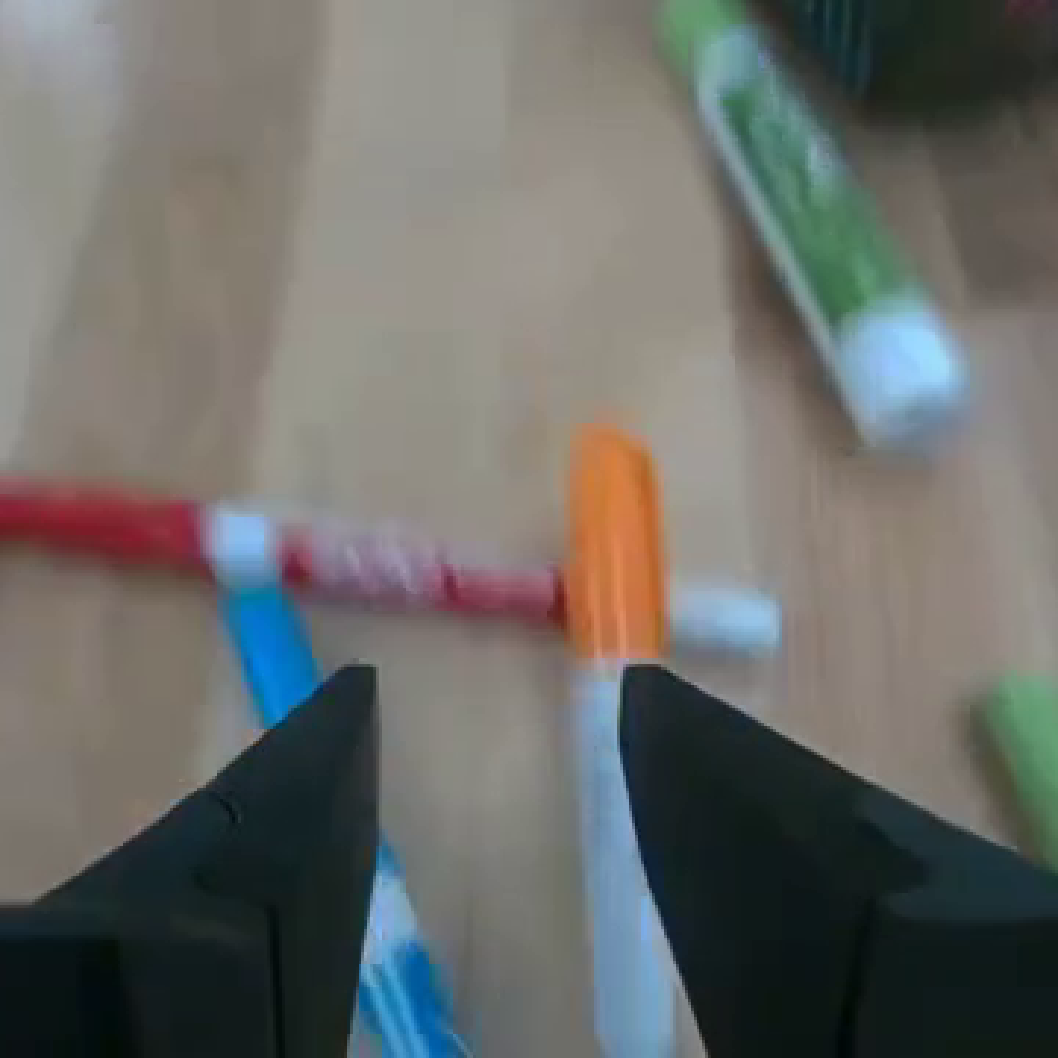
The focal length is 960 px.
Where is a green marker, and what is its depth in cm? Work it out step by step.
Position in the image: (871, 321)
Edges: (761, 240), (858, 191)
Span in the image = √((858 − 761)² + (240 − 191)²) = 109 px
Actual span ≈ 1.9 cm
Depth = focal length × actual span ÷ span in the image = 960 × 1.9 ÷ 109 = 16.7 cm
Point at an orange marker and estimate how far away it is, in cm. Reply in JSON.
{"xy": [618, 571], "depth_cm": 14.1}
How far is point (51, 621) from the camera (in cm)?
16.4
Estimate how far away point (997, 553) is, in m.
0.157
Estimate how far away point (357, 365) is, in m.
0.185
